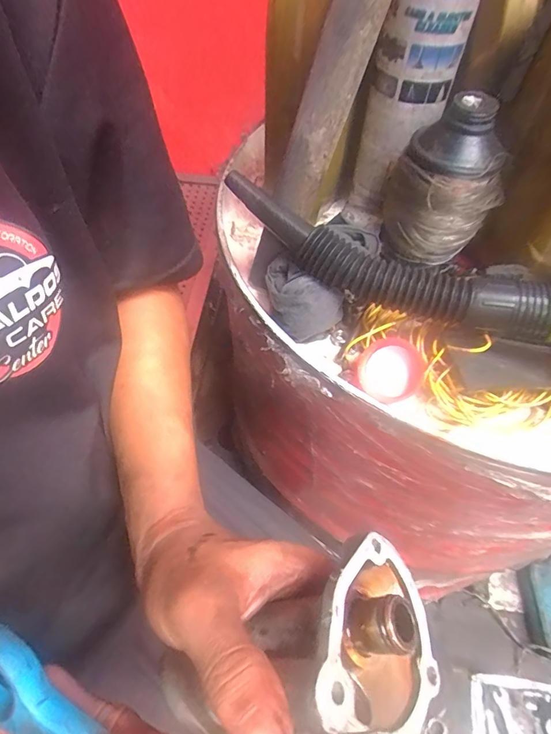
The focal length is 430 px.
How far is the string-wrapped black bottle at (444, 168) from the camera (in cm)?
34.3
